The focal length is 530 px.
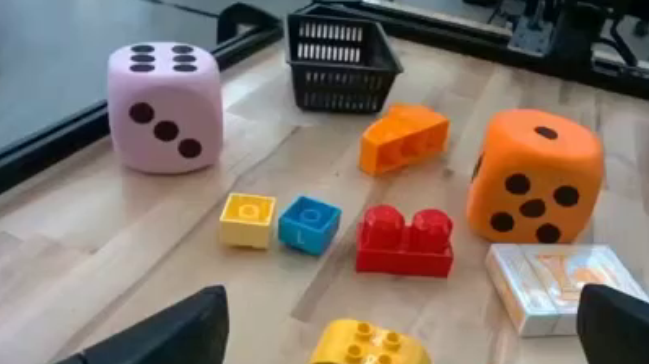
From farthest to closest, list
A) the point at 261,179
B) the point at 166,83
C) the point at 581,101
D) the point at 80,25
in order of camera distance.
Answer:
1. the point at 80,25
2. the point at 581,101
3. the point at 261,179
4. the point at 166,83

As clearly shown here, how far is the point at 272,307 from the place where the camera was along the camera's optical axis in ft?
1.03

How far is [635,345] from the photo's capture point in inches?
3.28

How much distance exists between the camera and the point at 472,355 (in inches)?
11.53

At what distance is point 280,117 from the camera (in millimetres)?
521

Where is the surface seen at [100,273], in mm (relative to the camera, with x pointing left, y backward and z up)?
(136, -327, -56)

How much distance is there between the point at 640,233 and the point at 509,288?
0.548 feet

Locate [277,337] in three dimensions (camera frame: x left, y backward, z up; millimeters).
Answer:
(26, -295, -88)

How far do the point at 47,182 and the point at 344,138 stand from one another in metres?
0.24

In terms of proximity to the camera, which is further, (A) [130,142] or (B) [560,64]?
(B) [560,64]

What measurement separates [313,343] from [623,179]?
1.176 feet

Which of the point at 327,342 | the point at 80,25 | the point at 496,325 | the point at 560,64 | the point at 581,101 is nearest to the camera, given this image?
the point at 327,342

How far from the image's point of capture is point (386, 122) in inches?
18.09

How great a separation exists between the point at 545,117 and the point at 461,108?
7.84 inches

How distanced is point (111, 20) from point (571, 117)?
3190mm

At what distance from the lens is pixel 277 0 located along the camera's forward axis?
3885 millimetres

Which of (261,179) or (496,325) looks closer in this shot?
(496,325)

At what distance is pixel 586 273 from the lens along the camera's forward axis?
33.2cm

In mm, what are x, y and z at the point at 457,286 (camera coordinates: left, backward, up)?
(-88, -339, -69)

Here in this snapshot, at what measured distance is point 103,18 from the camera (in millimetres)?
3261

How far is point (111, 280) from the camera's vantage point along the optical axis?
1.057ft

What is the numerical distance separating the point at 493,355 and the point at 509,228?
0.11 meters
